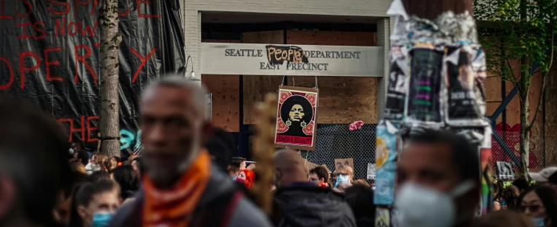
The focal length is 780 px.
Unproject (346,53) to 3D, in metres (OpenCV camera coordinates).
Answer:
(1.91, -1.67, 21.67)

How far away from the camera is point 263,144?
3601mm

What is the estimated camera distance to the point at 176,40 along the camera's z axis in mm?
19803

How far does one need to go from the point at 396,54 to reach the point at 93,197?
2159 mm

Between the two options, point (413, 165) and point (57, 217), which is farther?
point (57, 217)

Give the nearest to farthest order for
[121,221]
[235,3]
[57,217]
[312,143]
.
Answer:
[121,221]
[57,217]
[312,143]
[235,3]

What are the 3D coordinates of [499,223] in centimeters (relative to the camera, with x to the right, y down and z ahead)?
(101, 50, 357)

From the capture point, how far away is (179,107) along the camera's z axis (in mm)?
2852

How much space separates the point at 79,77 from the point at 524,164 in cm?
1117

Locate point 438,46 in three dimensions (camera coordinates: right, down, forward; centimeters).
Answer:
(98, -41, 479)

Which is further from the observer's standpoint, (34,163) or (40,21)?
(40,21)

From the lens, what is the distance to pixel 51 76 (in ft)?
62.2

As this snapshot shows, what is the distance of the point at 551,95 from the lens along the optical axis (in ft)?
82.4

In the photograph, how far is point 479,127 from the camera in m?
4.77

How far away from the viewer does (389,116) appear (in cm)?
498

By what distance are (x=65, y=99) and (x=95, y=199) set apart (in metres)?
14.6

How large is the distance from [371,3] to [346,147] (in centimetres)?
414

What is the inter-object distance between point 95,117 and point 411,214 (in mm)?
16832

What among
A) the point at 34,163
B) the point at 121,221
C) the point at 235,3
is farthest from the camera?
the point at 235,3

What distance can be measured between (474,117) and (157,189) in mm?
2524

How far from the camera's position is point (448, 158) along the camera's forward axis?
10.4 feet

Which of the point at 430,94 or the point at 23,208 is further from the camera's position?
the point at 430,94

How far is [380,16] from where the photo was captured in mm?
21693
